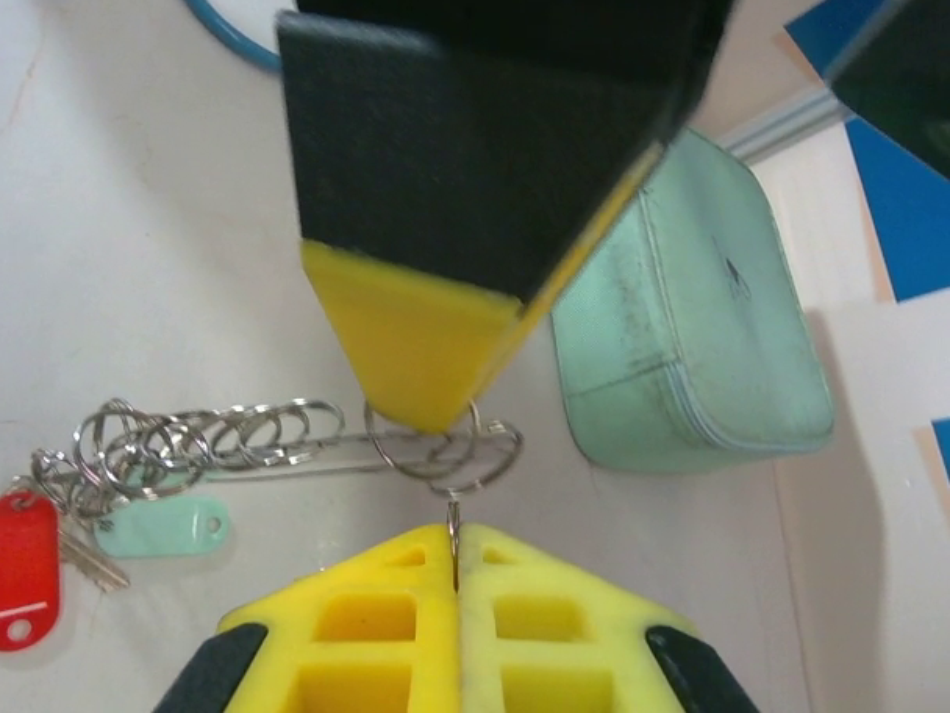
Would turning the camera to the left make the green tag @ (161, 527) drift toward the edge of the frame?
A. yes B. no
B. no
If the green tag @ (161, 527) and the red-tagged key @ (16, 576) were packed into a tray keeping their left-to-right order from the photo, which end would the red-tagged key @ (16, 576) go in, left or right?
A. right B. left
B. left
